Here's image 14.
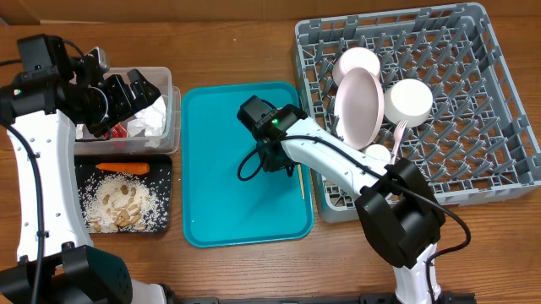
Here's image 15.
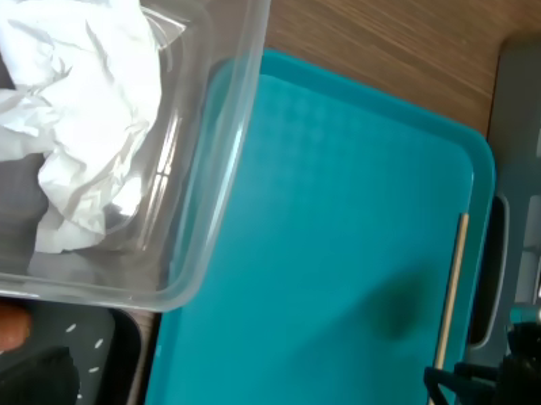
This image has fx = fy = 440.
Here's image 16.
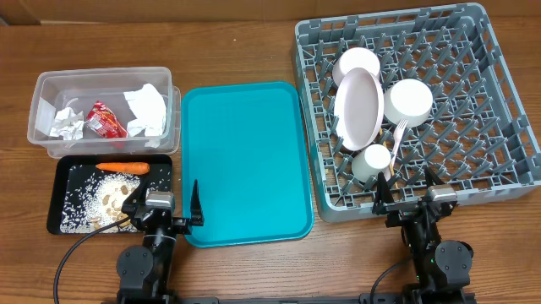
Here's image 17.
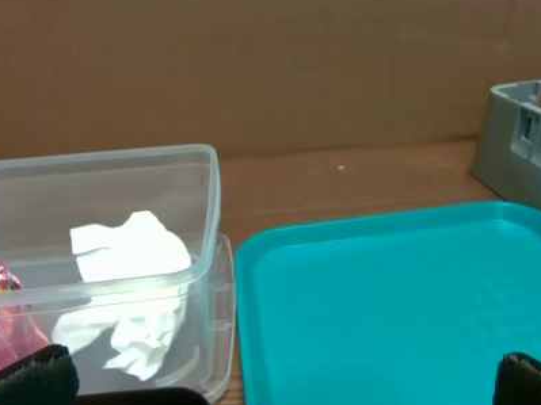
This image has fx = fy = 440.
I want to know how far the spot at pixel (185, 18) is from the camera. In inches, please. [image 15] I'd say 11.9 inches.
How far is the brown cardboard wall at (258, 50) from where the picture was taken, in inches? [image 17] Maybe 21.9 inches.
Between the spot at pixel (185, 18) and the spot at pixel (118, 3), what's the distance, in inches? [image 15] That's roughly 2.5 inches.
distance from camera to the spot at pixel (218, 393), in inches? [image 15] Depth: 12.9 inches.
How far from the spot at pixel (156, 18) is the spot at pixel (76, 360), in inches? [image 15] Roughly 9.0 inches.
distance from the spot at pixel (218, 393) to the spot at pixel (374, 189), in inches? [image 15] That's roughly 8.3 inches.
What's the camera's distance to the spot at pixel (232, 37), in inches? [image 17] 21.5 inches, roughly.
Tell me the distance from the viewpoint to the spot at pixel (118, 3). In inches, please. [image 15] The depth is 9.7 inches.
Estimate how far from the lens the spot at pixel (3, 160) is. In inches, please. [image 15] Estimated at 10.2 inches.
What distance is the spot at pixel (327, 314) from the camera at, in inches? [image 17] I'd say 13.3 inches.
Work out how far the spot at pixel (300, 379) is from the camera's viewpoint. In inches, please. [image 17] The camera is 11.2 inches from the spot at pixel (300, 379).
